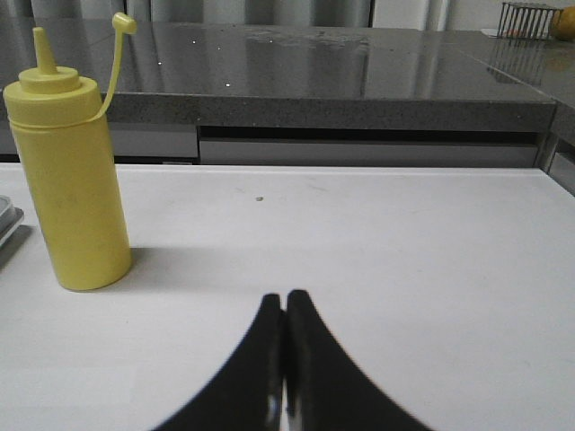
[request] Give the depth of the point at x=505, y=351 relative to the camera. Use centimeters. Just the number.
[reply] 32.6
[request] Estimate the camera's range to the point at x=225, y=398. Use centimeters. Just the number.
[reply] 6.9
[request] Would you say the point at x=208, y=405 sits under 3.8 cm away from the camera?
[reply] nope
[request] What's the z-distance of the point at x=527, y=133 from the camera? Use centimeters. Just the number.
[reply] 60.9
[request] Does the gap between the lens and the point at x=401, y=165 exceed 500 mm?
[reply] yep
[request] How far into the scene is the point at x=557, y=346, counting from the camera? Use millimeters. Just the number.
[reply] 332
